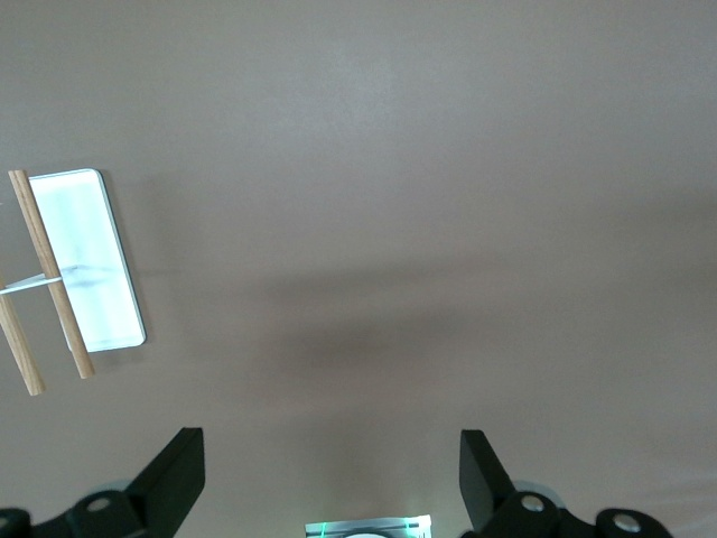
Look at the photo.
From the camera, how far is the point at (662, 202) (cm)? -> Roughly 55.1 cm.
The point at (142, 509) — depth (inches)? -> Estimated at 4.4 in.
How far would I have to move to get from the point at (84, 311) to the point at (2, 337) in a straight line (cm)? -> Approximately 12.5 cm.
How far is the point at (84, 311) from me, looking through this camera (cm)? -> It's about 58.0 cm away.
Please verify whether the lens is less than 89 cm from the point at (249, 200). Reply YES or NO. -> YES
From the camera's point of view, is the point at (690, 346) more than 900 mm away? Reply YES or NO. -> NO
